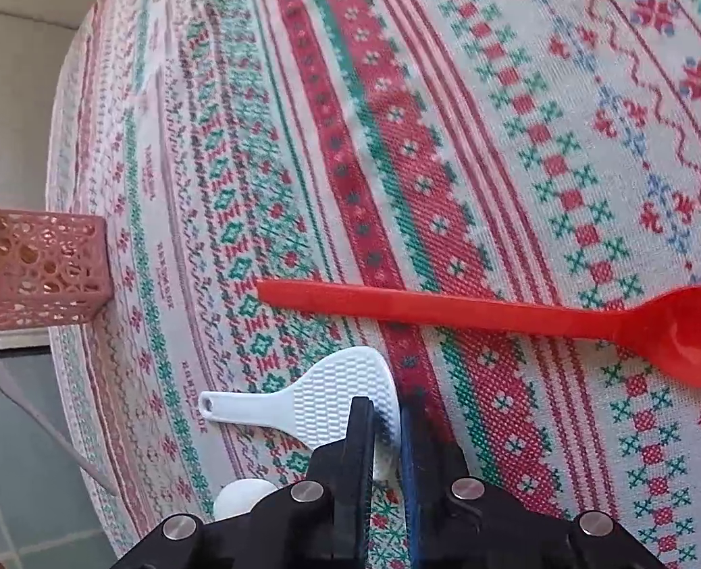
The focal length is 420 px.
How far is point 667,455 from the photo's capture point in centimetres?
8.7

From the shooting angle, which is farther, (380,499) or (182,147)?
(182,147)

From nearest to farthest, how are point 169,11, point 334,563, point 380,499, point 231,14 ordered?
1. point 334,563
2. point 380,499
3. point 231,14
4. point 169,11

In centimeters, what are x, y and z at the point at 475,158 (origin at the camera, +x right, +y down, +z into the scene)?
(3.9, -4.0, 12.3)

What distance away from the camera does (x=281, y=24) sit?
174 mm

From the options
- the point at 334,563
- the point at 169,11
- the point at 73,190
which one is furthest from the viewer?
the point at 73,190

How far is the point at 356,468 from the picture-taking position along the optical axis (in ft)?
0.292

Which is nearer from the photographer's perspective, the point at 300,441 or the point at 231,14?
the point at 300,441

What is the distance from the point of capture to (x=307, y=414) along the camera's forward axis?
0.153 meters

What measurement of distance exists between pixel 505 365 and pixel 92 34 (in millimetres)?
607

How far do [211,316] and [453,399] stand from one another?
5.07 inches

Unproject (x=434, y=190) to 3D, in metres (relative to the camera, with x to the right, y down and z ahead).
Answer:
(0.027, -0.031, 0.131)

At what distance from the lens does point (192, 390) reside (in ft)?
0.704

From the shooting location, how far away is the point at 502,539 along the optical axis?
0.060 m

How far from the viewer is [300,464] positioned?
0.168 meters

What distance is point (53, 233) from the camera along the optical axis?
24.7 centimetres

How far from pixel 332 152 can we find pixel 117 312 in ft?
0.709

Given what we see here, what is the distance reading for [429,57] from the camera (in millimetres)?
131

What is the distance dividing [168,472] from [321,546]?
222mm

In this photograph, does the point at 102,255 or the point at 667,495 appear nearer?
the point at 667,495

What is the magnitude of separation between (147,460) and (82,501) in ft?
1.135

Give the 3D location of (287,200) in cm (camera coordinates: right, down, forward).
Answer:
(-2.6, -3.5, 16.9)

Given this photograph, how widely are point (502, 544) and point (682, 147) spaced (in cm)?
11.1
